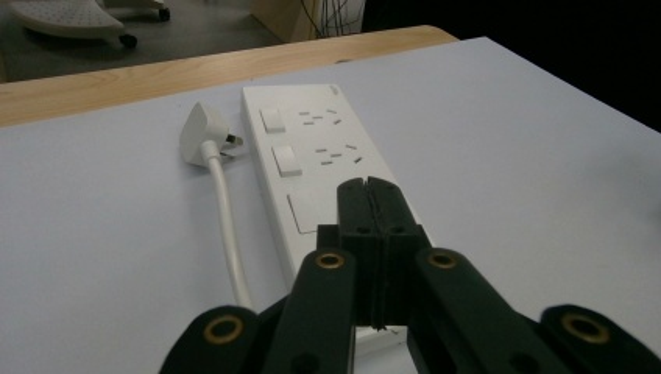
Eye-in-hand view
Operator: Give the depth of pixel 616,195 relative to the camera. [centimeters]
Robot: 30.0 centimeters
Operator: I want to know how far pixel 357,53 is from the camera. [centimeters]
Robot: 45.2 centimeters
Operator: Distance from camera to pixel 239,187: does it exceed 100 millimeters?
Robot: yes
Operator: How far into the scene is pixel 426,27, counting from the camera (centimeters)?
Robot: 57.3 centimeters
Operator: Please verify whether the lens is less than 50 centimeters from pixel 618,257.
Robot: yes
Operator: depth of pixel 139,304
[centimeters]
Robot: 17.1 centimeters
